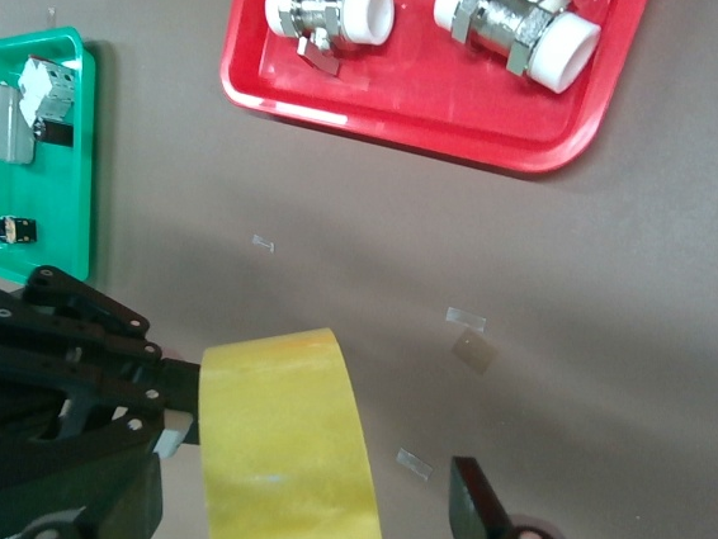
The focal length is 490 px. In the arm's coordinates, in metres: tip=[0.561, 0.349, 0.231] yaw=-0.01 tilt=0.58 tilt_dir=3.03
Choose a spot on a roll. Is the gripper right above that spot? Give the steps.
Roll: pixel (296, 471)
Going straight down, the gripper lands at: (310, 467)
Offset right in the picture ≈ -0.003 m
Offset up in the picture ≈ -0.001 m
Picture right, in the arm's axes = (cos(yaw), sin(yaw)) = (cos(-0.01), sin(-0.01)) = (1.000, -0.010)
Picture up, in the arm's axes = (-sin(yaw), cos(yaw)) = (0.010, 1.000)
Move = offset right × picture right + offset up × picture up = -0.003 × (1.000, -0.010) + (-0.001) × (0.010, 1.000) = (-0.003, -0.001) m
Target = tip + move = (0.561, 0.349) + (-0.003, -0.001) = (0.558, 0.348) m
Distance to move = √((-0.003)² + (-0.001)²) = 0.003 m
Lined up (within 0.02 m)? 0.003 < 0.02, so yes
